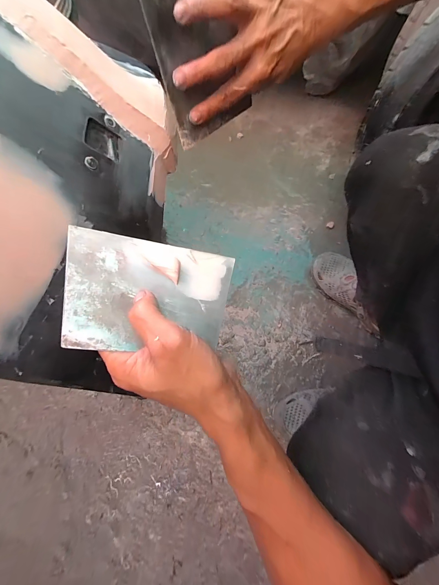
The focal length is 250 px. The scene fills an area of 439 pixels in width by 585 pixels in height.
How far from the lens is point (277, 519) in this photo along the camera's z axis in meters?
0.174

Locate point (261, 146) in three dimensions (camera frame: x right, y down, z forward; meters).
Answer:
(0.134, -0.469, 0.804)

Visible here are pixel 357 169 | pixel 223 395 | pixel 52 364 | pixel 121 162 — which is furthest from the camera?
pixel 357 169

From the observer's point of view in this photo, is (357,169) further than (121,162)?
Yes

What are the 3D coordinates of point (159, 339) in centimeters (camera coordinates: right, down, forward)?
(-3.9, 3.1, 16.4)

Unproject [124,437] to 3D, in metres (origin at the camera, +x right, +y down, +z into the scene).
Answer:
(-0.224, 0.342, 0.592)

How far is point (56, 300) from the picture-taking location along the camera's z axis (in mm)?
245

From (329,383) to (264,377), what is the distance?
155 mm

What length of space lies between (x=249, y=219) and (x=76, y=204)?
55.4 centimetres

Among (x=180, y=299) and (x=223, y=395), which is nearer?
(x=223, y=395)

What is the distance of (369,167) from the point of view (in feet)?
1.054

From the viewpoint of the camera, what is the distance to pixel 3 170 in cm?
21.3

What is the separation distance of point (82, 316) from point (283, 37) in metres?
0.328

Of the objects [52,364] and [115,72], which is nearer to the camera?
[52,364]

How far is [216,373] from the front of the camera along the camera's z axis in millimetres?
172

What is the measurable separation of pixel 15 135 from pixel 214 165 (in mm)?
630

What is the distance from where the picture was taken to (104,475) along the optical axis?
0.574 m

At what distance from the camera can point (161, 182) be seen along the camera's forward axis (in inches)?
13.77

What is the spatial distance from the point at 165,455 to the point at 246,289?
44.9cm

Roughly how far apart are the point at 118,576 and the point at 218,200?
3.037 ft

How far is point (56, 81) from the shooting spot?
249 mm

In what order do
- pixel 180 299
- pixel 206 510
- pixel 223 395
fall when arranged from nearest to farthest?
pixel 223 395
pixel 180 299
pixel 206 510

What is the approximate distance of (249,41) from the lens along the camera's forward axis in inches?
9.59
